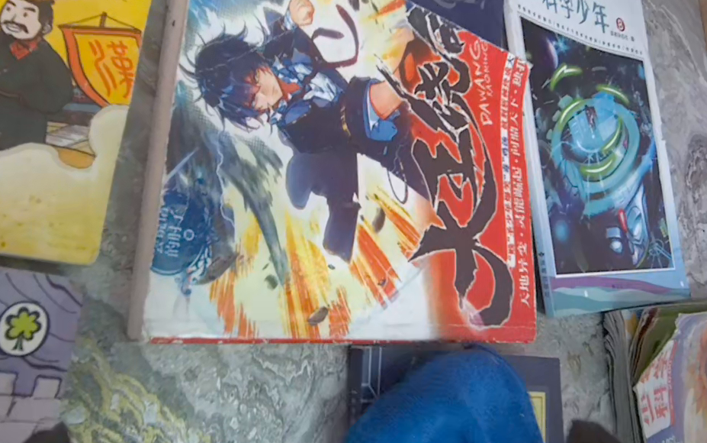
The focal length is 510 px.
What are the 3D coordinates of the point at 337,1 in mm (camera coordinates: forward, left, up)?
(212, 7, 89)

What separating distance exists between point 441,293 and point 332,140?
84 mm

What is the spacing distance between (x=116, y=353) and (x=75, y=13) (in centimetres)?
10.3

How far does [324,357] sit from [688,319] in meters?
0.277

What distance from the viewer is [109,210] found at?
0.169 meters

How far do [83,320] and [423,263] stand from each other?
0.138 metres

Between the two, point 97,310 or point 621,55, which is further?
point 621,55

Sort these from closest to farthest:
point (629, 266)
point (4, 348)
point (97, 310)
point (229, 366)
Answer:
point (4, 348) < point (97, 310) < point (229, 366) < point (629, 266)

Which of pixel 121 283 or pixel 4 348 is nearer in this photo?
pixel 4 348

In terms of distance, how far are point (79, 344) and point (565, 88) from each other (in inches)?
12.86

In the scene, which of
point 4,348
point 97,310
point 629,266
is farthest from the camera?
point 629,266

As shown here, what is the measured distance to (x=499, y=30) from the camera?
308 millimetres

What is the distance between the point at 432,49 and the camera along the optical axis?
0.251 metres

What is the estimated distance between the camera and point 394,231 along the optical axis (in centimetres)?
22.6

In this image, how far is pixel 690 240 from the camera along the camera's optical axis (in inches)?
18.22

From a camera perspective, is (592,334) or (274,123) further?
(592,334)

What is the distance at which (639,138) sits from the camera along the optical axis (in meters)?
0.408

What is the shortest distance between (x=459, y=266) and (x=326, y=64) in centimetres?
10.9

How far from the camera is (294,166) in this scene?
0.196 m

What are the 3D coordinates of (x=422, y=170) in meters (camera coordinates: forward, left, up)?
(0.241, -0.031, 0.023)

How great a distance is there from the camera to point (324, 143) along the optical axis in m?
0.206

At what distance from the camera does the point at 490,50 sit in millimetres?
278

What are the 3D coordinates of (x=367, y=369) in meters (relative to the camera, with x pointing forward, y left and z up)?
(0.224, -0.005, -0.056)
